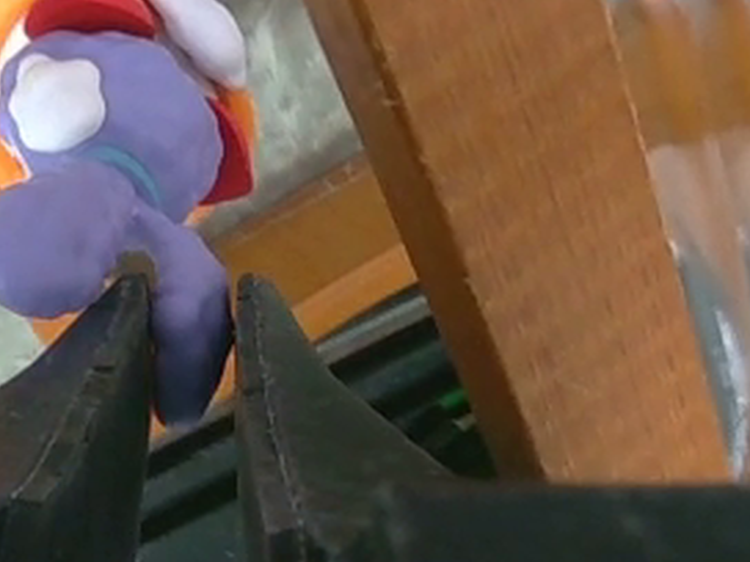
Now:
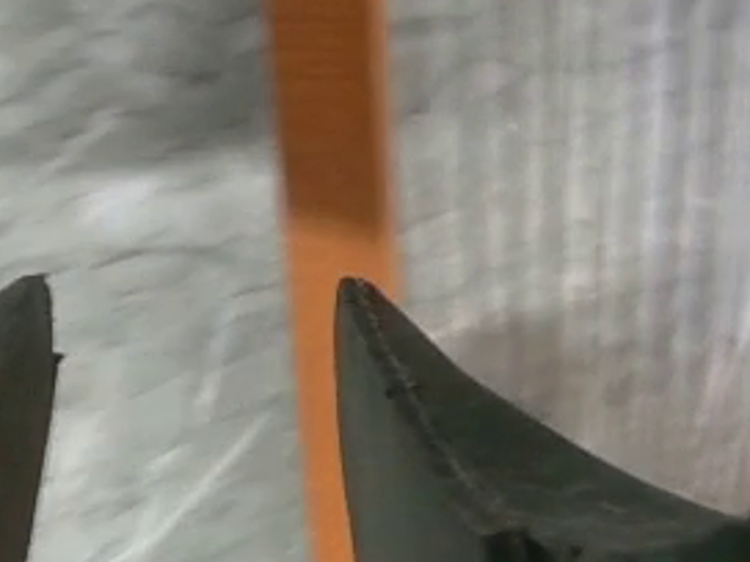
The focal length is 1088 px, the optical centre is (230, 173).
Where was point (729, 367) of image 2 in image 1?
out of view
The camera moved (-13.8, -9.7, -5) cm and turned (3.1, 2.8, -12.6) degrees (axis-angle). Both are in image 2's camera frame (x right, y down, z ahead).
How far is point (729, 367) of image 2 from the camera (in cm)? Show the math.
Same point in image 1: out of view, so can't triangulate
Estimated depth ≈ 28.0 cm
